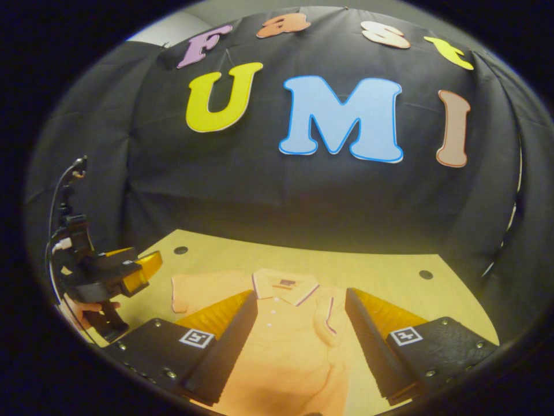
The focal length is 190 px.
What's the range from the camera to the spot at column 201, row 97, in mm? Just the number.
=> 500
Please verify whether the lens is less than 300 millimetres from the spot at column 247, row 304. (Y/N)
=> Y
I'd like the distance from the camera to the spot at column 216, row 286. Give it in mm. Just the number.
=> 422
Say the depth of the spot at column 279, row 330. Give it in mm. Just the number.
=> 298
which one is more distant the spot at column 363, row 300 or the spot at column 194, row 95
=> spot at column 194, row 95
Let me know the depth of the spot at column 288, row 311. Give it in mm. Just the number.
=> 350
